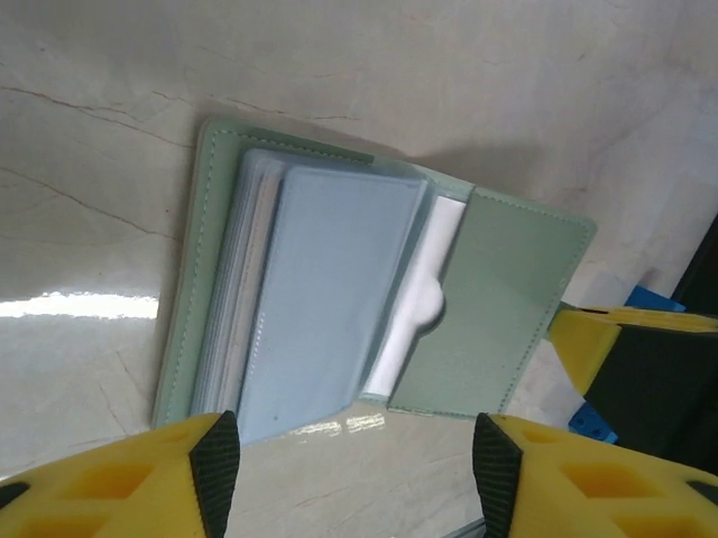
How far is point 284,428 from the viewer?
0.511 ft

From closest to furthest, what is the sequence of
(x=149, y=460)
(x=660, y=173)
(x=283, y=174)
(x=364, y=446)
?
(x=149, y=460) < (x=283, y=174) < (x=364, y=446) < (x=660, y=173)

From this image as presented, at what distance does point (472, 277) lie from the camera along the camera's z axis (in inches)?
7.40

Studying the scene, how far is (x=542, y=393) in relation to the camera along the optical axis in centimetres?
34.1

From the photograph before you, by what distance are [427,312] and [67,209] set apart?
0.139 m

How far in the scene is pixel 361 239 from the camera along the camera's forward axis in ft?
0.472

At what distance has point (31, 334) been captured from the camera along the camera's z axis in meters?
0.111

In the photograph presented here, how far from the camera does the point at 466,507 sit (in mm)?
351

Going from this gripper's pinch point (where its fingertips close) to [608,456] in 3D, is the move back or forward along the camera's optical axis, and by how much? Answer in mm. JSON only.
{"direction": "back", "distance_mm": 24}

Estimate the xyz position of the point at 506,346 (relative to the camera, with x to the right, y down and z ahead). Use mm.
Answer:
(72, 36, 205)

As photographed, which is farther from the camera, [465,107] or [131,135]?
[465,107]

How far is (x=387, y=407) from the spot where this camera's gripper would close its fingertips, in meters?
0.124

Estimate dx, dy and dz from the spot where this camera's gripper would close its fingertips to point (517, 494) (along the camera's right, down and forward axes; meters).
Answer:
(0.026, 0.001, -0.023)

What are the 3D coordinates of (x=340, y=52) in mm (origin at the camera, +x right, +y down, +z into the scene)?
(-4, -63, 126)

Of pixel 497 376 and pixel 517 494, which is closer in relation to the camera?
pixel 517 494

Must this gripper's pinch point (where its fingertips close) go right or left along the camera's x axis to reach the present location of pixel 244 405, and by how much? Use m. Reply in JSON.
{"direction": "left", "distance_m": 0.035}

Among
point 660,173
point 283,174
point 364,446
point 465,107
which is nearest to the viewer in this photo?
point 283,174

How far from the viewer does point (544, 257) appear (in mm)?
190

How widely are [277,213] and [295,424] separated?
0.080 m

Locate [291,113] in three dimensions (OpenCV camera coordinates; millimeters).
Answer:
(-18, -45, 126)

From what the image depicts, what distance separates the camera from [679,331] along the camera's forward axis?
0.167 m

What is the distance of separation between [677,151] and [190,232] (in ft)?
1.055

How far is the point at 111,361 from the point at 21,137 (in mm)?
64

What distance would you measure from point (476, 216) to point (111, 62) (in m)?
0.134

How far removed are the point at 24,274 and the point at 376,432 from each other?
17.2 centimetres

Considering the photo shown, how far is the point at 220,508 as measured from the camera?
0.082m

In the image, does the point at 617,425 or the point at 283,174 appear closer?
the point at 283,174
